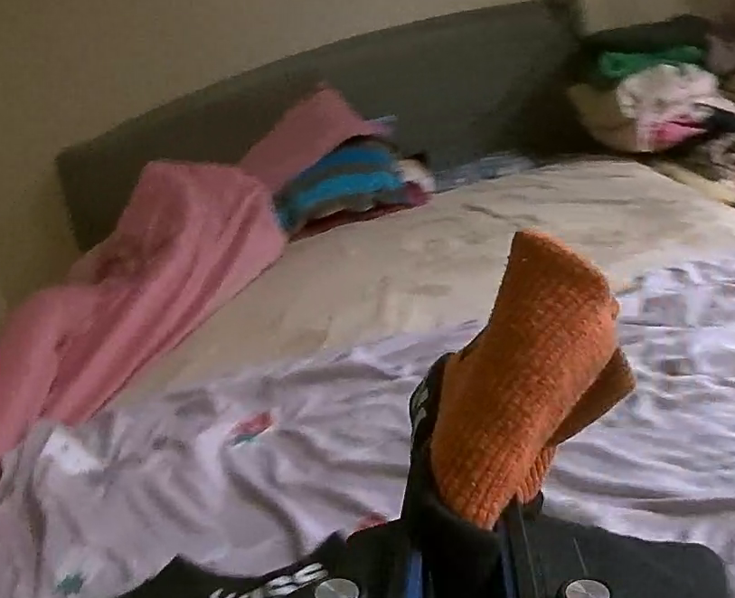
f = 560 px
- What's the distance from my viewpoint to point 697,179?
A) 103.6 inches
B) 215.8 inches
C) 49.7 inches
- C
- How far from the camera would you say point 40,153 is?
A) 18.3 inches
B) 88.0 inches
C) 40.2 inches
- B
- what's the real distance point 471,578 to point 40,153
A) 405.5 inches
B) 210.5 inches
C) 781.4 inches
D) 109.2 inches
- D
- the camera and point 402,135 more than 40 inches apart?
A) Yes
B) No
- A
- What's the distance from my viewpoint to point 164,283?
A) 17.6 inches
B) 27.7 inches
C) 43.7 inches
- C
- Say the depth of point 598,196.
A) 45.3 inches
B) 82.0 inches
- A
